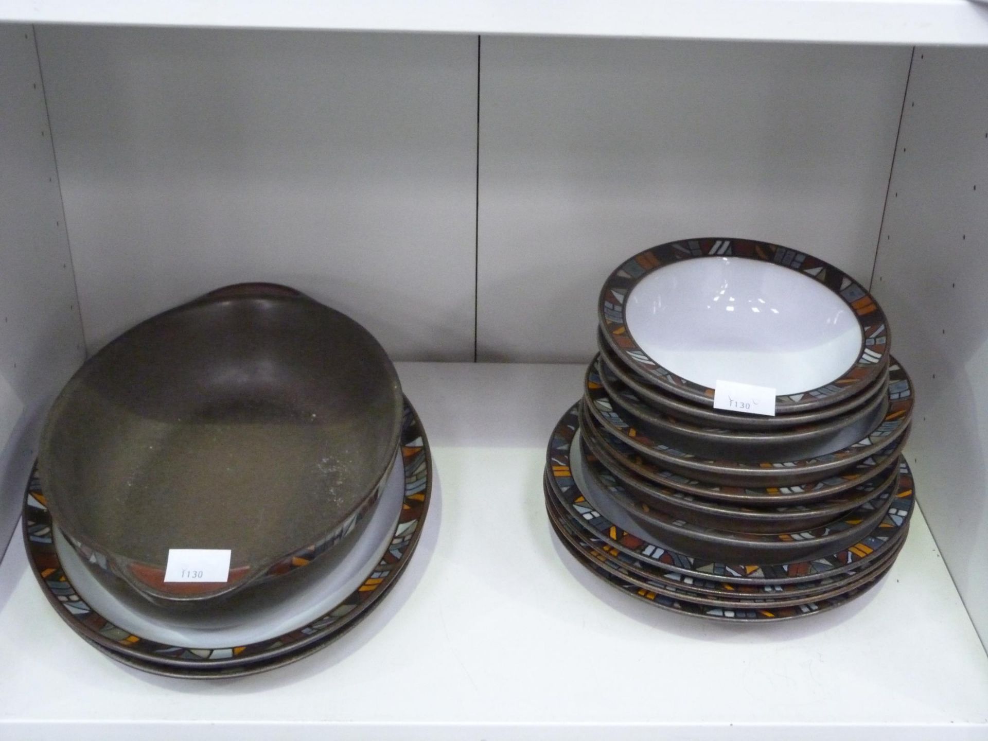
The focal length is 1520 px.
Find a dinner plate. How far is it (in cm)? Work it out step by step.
Pixel: (243, 651)
Endpoints: (59, 613), (418, 535)
Span in pixels = √((418 − 59)² + (613 − 535)²) = 367 px
Physical span ≈ 21.8 cm
Depth = focal length × physical span / span in pixels = 1520 × 21.8 / 367 = 90.3 cm
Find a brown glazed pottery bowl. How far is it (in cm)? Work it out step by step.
Pixel: (223, 441)
Endpoints: (49, 506), (392, 370)
Span in pixels = √((392 − 49)² + (506 − 370)²) = 369 px
Physical span ≈ 24.4 cm
Depth = focal length × physical span / span in pixels = 1520 × 24.4 / 369 = 100.5 cm
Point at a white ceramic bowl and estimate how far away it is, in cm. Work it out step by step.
Pixel: (744, 322)
Endpoints: (600, 300), (888, 346)
Span in pixels = √((888 − 600)² + (346 − 300)²) = 292 px
Physical span ≈ 18.9 cm
Depth = focal length × physical span / span in pixels = 1520 × 18.9 / 292 = 98.4 cm
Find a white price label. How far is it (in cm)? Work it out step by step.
Pixel: (197, 565)
Endpoints: (165, 566), (229, 564)
Span in pixels = √((229 − 165)² + (566 − 564)²) = 64 px
Physical span ≈ 3.7 cm
Depth = focal length × physical span / span in pixels = 1520 × 3.7 / 64 = 87.9 cm
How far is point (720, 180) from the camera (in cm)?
108.1
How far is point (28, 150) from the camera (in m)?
1.019
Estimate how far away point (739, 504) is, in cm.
89.2
